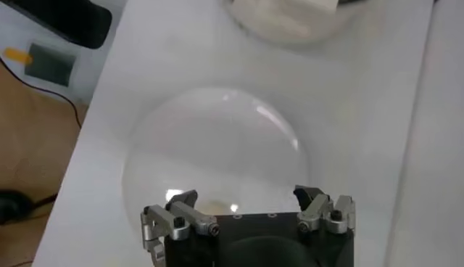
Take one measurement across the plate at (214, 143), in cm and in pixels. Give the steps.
Actual size ≈ 30.9 cm
Opposite edges: (125, 165), (299, 143)
Size in pixels = √((299 − 125)² + (165 − 143)²) = 175 px
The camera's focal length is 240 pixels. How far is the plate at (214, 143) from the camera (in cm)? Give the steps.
Distance from the camera = focal length × actual size ÷ size in pixels = 240 × 30.9 ÷ 175 = 42.4 cm
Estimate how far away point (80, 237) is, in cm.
39.1
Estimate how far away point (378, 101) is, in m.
0.484
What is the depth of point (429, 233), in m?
0.464
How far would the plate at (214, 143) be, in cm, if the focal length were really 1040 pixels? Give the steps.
Distance from the camera = focal length × actual size ÷ size in pixels = 1040 × 30.9 ÷ 175 = 183.6 cm
